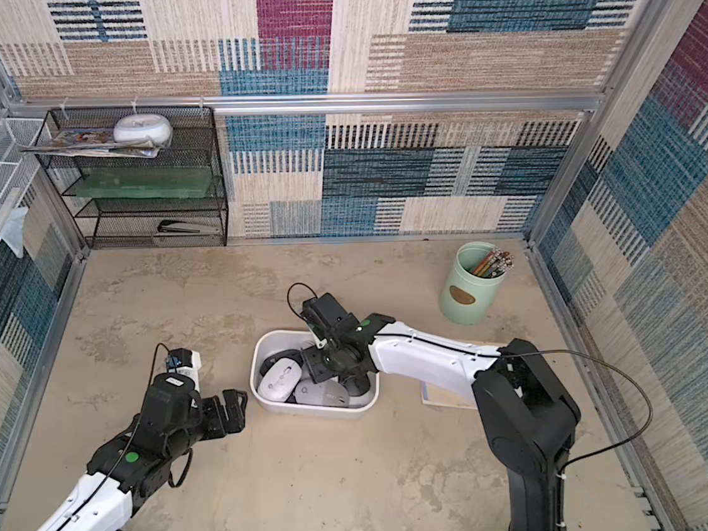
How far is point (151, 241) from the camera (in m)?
1.095
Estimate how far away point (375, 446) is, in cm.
89.3
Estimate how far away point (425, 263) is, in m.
1.191
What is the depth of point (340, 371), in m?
0.838
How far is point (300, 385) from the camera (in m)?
0.919
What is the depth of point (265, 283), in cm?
114.3
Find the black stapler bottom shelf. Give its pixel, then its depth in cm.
(183, 227), 110.5 cm
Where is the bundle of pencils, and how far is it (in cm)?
(496, 262), 93.9 cm
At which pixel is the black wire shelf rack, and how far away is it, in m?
(114, 208), 1.171 m
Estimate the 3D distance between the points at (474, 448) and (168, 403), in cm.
59.9
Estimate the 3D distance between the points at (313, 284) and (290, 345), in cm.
21.2
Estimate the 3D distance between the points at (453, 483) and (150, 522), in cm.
53.7
